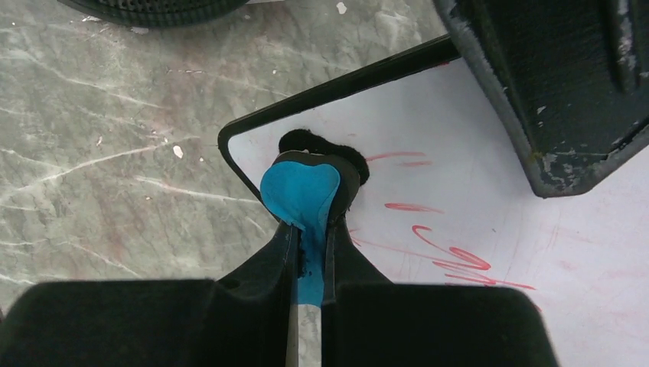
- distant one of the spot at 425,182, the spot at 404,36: The spot at 404,36
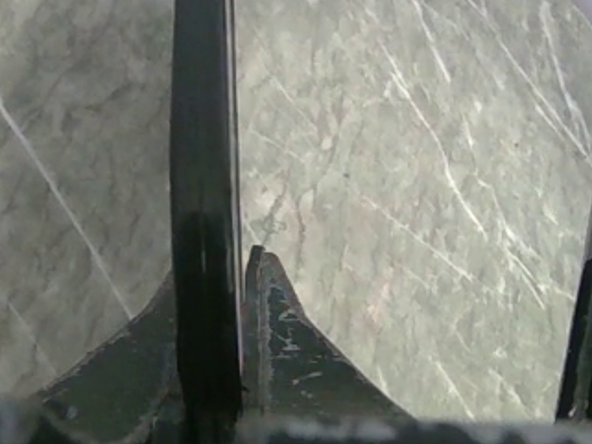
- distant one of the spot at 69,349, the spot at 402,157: The spot at 402,157
